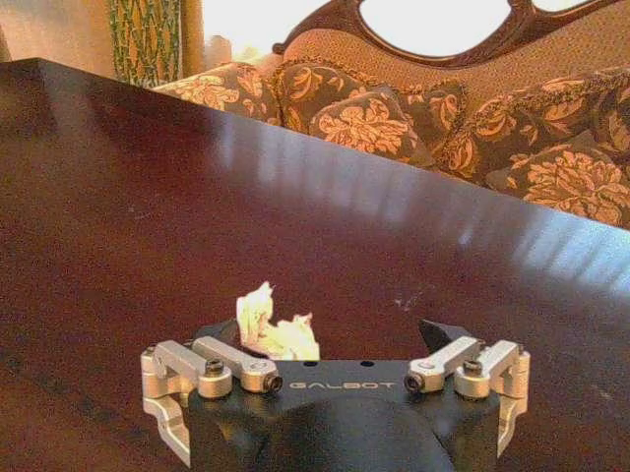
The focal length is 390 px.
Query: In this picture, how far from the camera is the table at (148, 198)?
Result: About 0.34 m.
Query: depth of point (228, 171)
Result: About 0.40 m.
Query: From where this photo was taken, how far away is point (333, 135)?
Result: About 1.25 m.
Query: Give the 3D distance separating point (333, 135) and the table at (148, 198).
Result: About 0.98 m.
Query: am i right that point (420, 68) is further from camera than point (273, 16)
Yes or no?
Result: No.
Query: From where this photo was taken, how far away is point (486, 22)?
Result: About 1.34 m.
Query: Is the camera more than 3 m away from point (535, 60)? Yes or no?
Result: No.
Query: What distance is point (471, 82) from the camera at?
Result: About 1.36 m.
